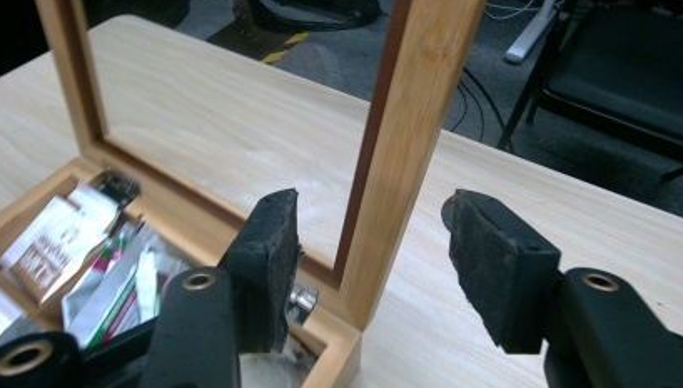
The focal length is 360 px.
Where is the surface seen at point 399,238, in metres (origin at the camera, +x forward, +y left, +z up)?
(0.149, -0.024, -0.018)

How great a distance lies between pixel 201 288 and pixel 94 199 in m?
0.216

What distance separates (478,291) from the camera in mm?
83

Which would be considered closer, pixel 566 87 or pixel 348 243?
pixel 348 243

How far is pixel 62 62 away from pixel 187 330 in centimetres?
22.9

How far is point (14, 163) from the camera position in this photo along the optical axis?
0.349 meters

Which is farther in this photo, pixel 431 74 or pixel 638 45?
pixel 638 45

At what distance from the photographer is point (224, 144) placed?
1.159 feet

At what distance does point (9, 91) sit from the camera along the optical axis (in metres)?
0.417

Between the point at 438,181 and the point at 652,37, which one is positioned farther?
the point at 652,37

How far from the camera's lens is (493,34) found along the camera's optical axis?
1.575m

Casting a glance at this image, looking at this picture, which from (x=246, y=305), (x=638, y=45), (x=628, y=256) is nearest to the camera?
(x=246, y=305)

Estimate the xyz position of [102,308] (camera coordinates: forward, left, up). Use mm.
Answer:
(175, 115, -55)

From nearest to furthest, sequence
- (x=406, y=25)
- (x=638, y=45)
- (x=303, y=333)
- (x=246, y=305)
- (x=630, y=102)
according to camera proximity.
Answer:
(x=246, y=305)
(x=406, y=25)
(x=303, y=333)
(x=630, y=102)
(x=638, y=45)

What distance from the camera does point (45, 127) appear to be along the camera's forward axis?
378 millimetres

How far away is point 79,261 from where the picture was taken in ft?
0.678

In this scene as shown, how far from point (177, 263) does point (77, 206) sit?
0.090m

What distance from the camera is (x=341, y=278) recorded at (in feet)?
0.555

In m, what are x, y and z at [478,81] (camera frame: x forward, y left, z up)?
(1.393, -0.530, 0.436)

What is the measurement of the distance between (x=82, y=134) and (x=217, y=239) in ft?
0.404

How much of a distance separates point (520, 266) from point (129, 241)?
206mm

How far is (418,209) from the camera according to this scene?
1.002 feet
